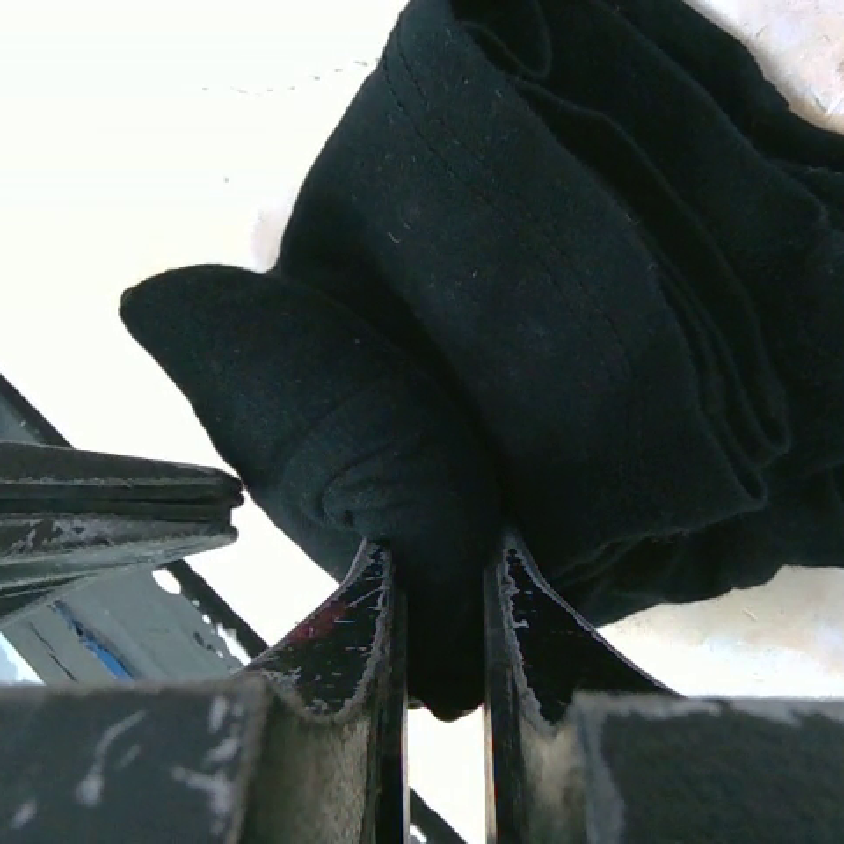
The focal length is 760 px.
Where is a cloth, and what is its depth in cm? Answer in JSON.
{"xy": [598, 324], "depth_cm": 10.3}
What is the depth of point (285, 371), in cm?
12.2
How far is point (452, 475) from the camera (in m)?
0.12
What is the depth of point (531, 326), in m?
0.11
